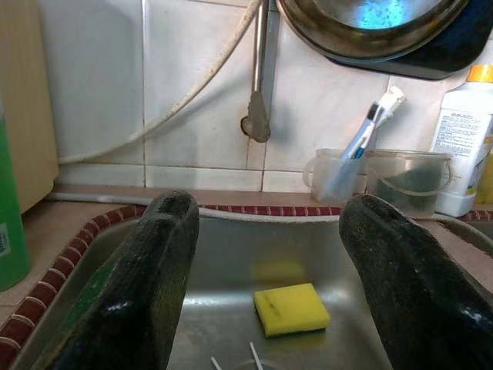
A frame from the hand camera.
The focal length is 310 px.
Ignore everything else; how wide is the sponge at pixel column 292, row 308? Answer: approx. 7.1 cm
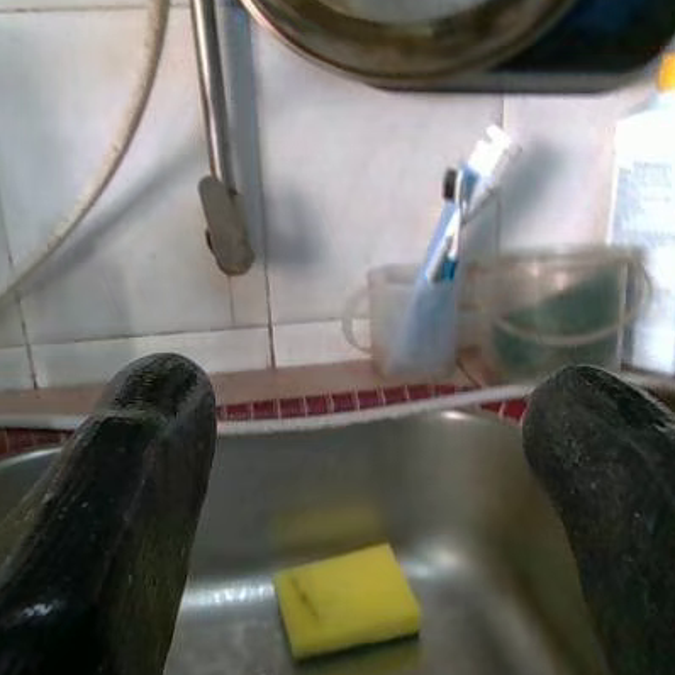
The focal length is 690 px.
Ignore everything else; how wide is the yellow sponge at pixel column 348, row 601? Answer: approx. 9.5 cm
